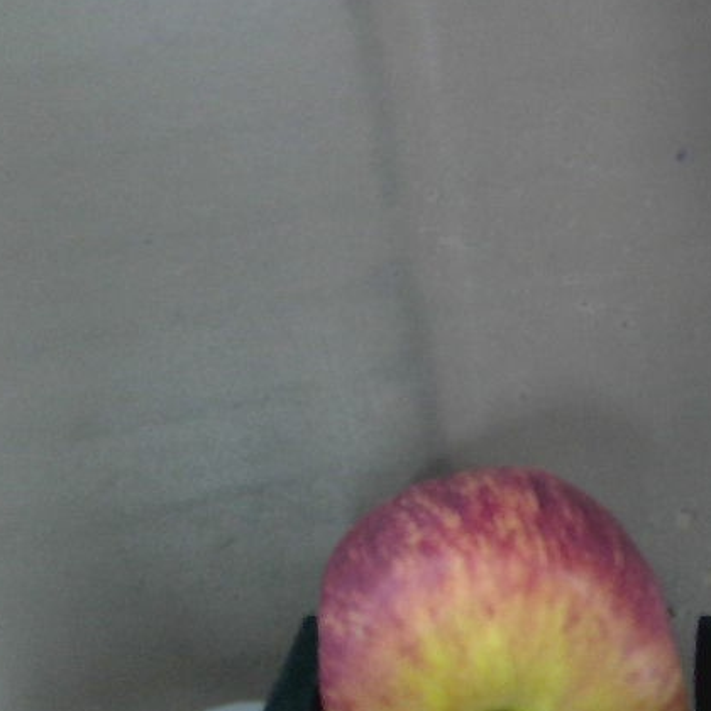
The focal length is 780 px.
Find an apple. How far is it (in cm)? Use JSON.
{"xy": [498, 655], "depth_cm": 11.9}
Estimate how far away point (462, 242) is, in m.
0.17
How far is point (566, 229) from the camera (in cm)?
16.7
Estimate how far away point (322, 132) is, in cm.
16.7
